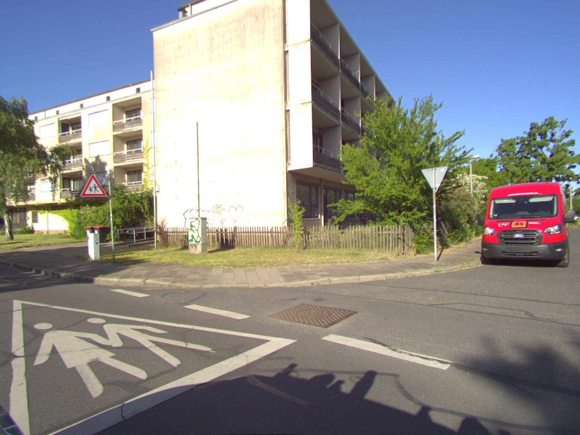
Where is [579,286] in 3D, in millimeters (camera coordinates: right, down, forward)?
(5594, 1298, 7384)

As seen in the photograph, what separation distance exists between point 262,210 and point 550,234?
11064 mm

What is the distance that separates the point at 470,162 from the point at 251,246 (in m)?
8.49

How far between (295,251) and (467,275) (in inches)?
228

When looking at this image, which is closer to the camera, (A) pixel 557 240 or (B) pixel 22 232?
(A) pixel 557 240

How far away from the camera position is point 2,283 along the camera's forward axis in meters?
8.93

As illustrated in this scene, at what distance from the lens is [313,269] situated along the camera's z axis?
397 inches

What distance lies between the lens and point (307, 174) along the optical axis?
61.0 ft

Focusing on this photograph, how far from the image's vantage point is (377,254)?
12.3 m

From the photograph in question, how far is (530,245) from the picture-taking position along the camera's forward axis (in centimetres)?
986

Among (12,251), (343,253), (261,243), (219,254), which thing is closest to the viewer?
(343,253)

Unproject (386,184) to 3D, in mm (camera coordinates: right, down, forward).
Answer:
(3487, -1161, 13376)

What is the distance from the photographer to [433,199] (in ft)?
43.2

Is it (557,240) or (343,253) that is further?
(343,253)

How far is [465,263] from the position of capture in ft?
36.0

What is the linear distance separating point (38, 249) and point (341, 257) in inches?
703

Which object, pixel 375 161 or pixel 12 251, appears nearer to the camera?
pixel 375 161

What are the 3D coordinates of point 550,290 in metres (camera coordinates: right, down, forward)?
(4.82, 1.32, 7.03)

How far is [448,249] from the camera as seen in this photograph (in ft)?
48.2

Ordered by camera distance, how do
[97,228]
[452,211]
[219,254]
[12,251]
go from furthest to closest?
[97,228] → [12,251] → [452,211] → [219,254]

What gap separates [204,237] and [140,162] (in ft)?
66.7

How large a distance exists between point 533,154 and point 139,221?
38.0 metres

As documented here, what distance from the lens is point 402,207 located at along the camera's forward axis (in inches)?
510
